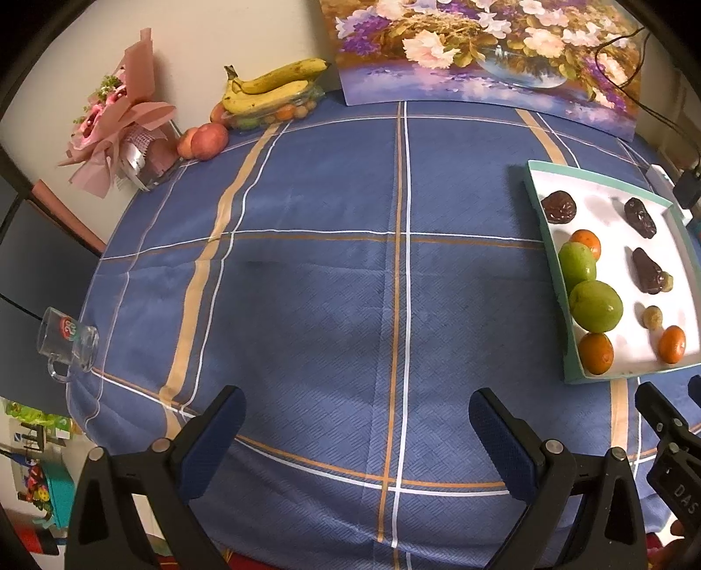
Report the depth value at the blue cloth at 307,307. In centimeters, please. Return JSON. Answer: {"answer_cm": 23.0}
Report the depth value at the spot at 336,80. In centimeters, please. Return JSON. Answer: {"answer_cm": 38.2}
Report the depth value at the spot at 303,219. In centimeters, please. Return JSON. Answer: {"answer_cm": 27.0}
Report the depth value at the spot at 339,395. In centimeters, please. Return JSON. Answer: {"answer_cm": 19.6}
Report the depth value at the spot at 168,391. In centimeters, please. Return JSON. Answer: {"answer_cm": 22.6}
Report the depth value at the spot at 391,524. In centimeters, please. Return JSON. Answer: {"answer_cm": 14.8}
